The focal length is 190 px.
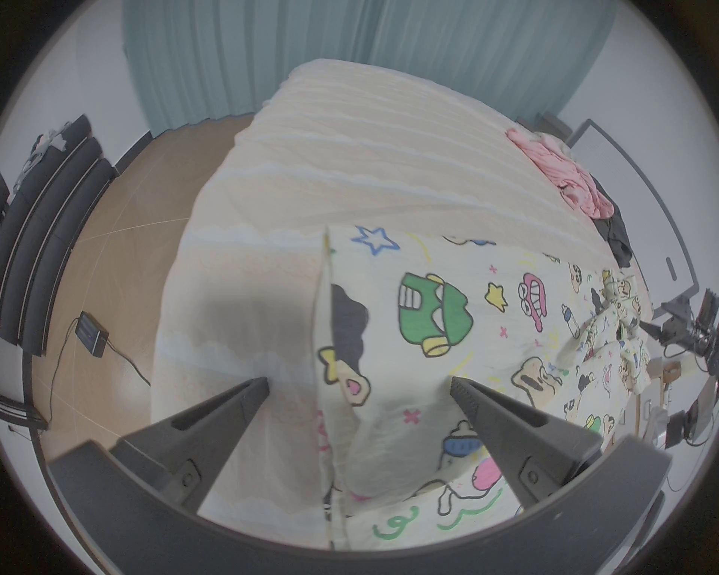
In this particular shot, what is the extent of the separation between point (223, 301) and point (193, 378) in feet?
0.146

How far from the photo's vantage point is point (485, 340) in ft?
0.334

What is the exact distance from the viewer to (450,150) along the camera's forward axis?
0.743 ft

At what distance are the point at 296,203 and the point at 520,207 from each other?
0.276 m

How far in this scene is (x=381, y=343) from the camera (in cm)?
9.1

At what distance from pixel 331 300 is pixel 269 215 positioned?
7.9cm

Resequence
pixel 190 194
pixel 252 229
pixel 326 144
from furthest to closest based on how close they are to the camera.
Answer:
pixel 190 194 → pixel 326 144 → pixel 252 229

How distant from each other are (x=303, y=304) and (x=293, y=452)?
0.240ft

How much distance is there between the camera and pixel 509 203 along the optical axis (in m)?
0.198

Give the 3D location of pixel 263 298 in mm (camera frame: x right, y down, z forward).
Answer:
(-51, 6, 99)

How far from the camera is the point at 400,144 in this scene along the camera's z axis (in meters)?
0.202

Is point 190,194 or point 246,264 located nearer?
point 246,264

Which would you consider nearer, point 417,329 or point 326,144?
point 417,329

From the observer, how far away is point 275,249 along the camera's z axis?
0.372ft

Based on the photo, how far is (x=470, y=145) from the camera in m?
0.259

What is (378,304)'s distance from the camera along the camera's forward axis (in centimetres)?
10.0

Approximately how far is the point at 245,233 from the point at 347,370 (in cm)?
10.5

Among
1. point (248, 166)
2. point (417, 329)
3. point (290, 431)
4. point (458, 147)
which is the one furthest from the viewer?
point (458, 147)

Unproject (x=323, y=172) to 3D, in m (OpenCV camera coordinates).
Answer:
(-0.030, -0.102, 0.155)

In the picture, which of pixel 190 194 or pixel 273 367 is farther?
pixel 190 194

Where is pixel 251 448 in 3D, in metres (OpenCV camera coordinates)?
(-0.049, 0.074, 0.067)

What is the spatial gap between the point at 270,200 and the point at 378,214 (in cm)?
8.2

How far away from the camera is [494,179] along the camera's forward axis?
0.217 meters
